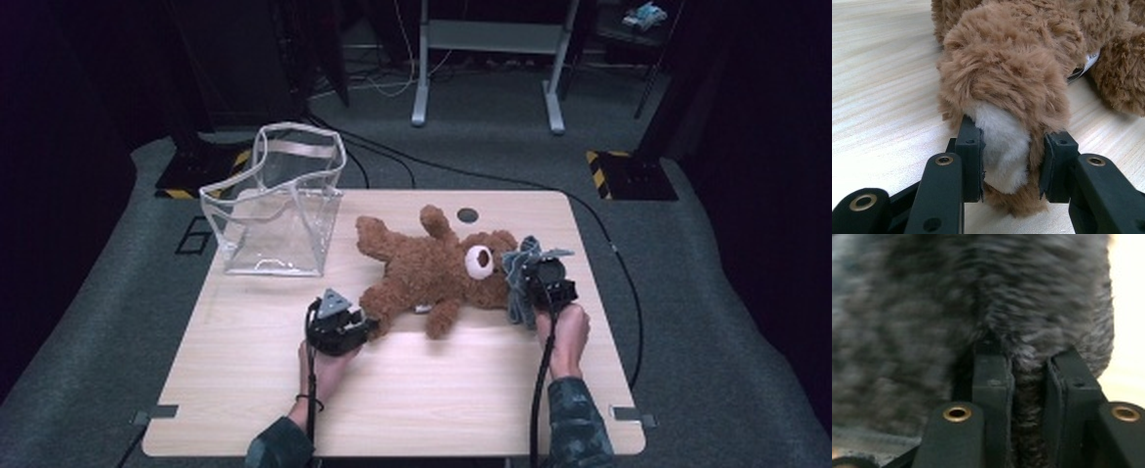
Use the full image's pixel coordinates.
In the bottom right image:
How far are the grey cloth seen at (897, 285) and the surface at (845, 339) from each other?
0.021 meters
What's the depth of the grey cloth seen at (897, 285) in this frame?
0.088 meters
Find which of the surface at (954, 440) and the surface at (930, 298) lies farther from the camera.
The surface at (930, 298)
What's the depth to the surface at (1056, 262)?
0.084 meters
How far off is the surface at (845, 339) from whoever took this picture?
0.091 meters
